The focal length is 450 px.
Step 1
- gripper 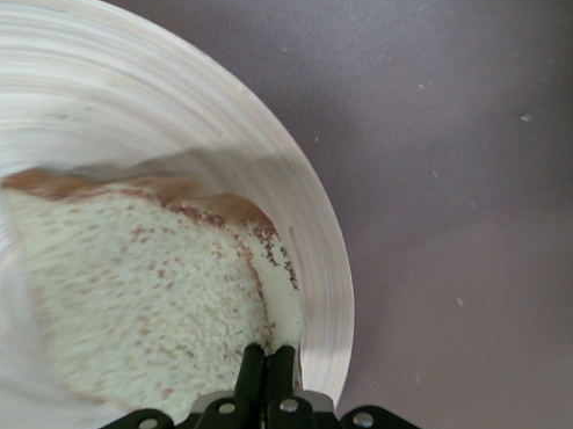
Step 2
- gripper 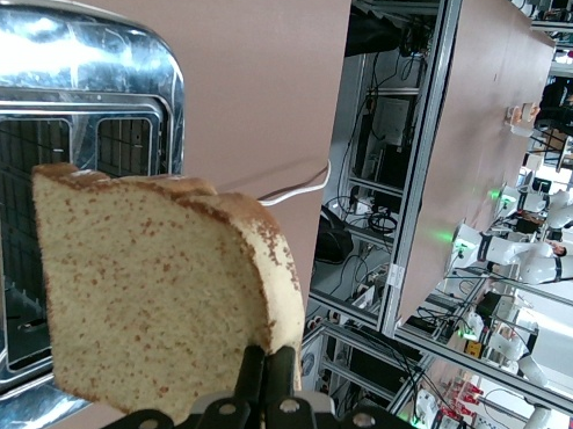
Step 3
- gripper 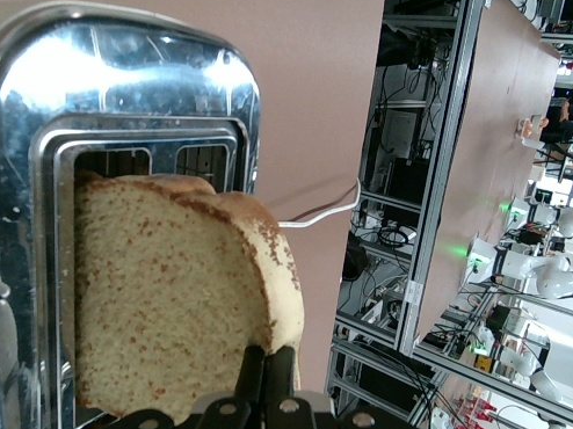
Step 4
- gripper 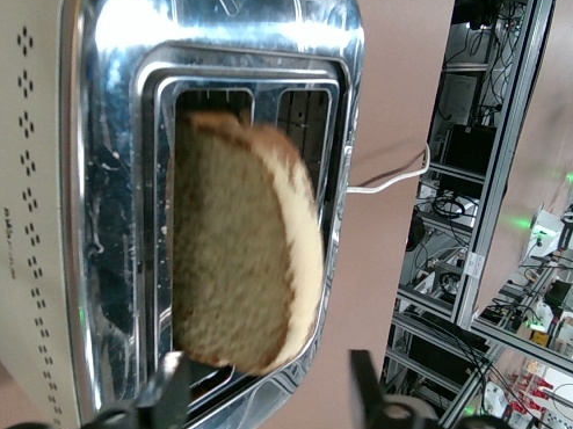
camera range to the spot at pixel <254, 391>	240 mm
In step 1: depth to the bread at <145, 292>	187 mm
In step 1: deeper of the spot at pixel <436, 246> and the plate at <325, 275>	The spot at pixel <436, 246>
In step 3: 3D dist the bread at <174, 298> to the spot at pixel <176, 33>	116 mm
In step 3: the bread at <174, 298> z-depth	170 mm
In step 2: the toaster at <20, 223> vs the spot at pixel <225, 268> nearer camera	The spot at pixel <225, 268>
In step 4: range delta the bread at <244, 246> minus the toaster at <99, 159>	29 mm
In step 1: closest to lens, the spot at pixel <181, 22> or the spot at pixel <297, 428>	The spot at pixel <297, 428>
